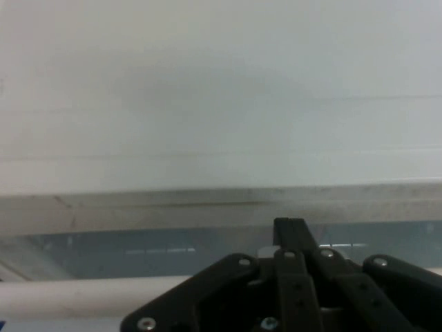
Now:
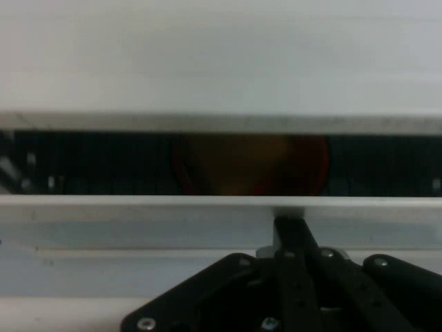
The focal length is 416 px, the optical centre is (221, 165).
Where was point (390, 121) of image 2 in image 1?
[372, 189]
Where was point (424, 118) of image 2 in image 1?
[400, 186]
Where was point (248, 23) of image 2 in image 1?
[250, 110]
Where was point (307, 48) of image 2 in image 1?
[299, 130]
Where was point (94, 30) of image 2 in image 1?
[124, 123]
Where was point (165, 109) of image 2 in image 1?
[184, 187]
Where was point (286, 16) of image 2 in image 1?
[280, 104]
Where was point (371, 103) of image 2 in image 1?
[354, 175]
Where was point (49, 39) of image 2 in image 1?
[88, 132]
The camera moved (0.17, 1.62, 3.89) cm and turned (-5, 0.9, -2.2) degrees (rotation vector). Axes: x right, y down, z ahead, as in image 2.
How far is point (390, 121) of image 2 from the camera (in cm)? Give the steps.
Match in image 1: (372, 189)
Lens distortion: small
Without the rotation = (372, 189) rotated by (5, -0.9, 2.2) degrees = (364, 158)
Shift in y = 158 − 121 = 37 px
Pixels from centre = 158 − 165 = -7 px
Depth = (focal length × move down − pixels from centre × move ahead) / shift = (416 × 1.62 − (-7) × 3.89) / 37 = (673.92 − (-27.23)) / 37 = 701.15 / 37 = 18.9 cm
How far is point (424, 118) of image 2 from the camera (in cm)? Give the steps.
Match in image 1: (400, 186)
Lens distortion: small
Without the rotation = (400, 186) rotated by (5, -0.9, 2.2) degrees = (392, 156)
Shift in y = 156 − 118 = 38 px
Pixels from centre = 156 − 165 = -9 px
Depth = (focal length × move down − pixels from centre × move ahead) / shift = (416 × 1.62 − (-9) × 3.89) / 38 = (673.92 − (-35.01)) / 38 = 708.93 / 38 = 18.7 cm
